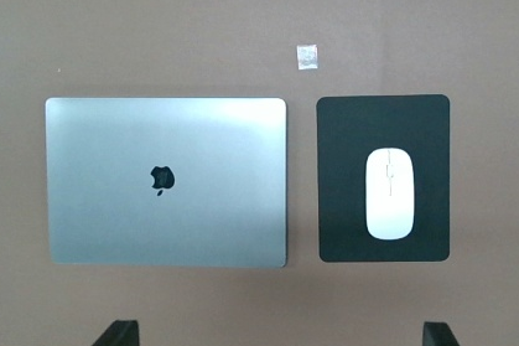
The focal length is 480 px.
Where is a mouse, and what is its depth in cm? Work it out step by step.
Location: (389, 165)
Edges: (390, 148), (390, 239)
Size in the image = 239 - 148 = 91 px
Real size ≈ 11.5 cm
Distance = focal length * real size / size in the image = 480 * 11.5 / 91 = 60.7 cm
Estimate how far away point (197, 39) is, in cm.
59.3
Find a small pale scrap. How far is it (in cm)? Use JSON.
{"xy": [306, 52], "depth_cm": 58.8}
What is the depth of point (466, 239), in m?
0.60
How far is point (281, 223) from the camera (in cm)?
59.6
